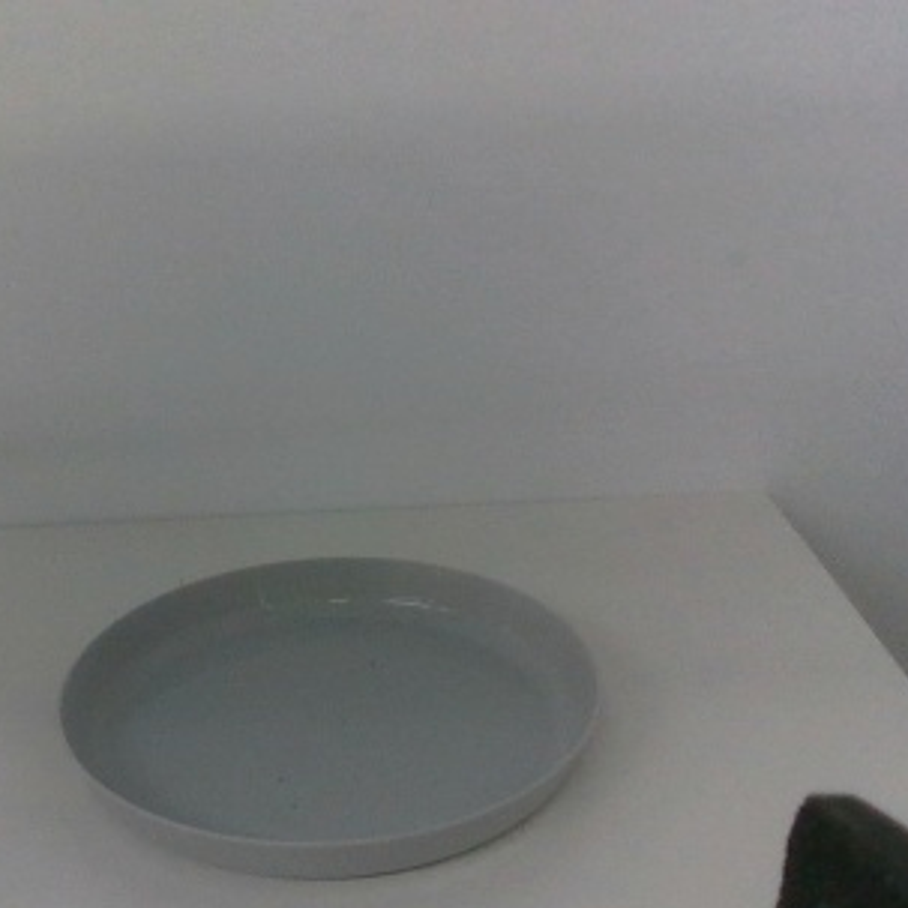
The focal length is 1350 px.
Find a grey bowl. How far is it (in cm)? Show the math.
Position in the image: (331, 708)
Opposite edges: (64, 717), (594, 717)
Size in pixels = 594 - 64 = 530 px
Actual size ~ 18.3 cm
Distance from the camera = focal length * actual size / size in pixels = 1350 * 18.3 / 530 = 46.6 cm
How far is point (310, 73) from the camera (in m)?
0.569
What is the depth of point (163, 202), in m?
0.595
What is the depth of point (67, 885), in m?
0.416
